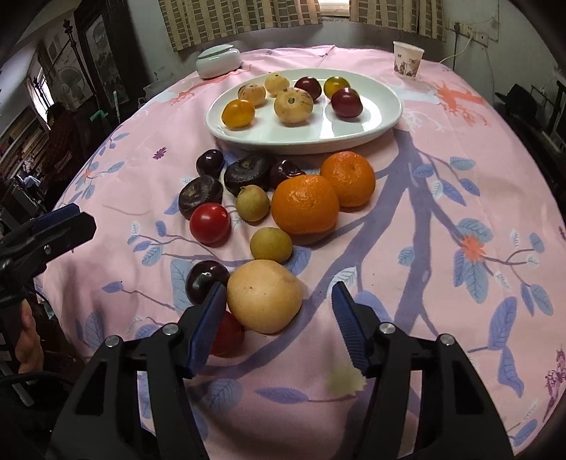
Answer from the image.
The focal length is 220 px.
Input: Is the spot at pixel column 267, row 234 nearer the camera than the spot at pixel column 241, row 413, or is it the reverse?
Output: the spot at pixel column 241, row 413
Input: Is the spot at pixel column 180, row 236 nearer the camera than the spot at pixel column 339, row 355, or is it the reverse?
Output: the spot at pixel column 339, row 355
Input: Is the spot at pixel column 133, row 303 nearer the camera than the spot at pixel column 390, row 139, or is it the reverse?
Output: the spot at pixel column 133, row 303
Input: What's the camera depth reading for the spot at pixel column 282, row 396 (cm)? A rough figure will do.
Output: approximately 9 cm
